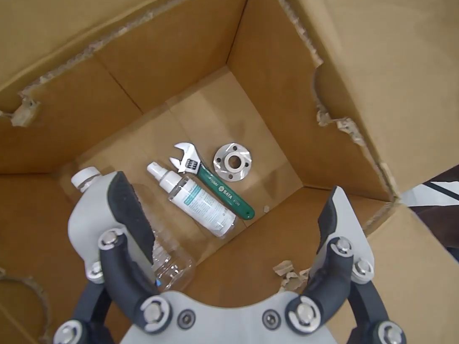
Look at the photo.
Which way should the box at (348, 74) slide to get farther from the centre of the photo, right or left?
right
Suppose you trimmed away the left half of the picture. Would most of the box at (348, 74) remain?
yes
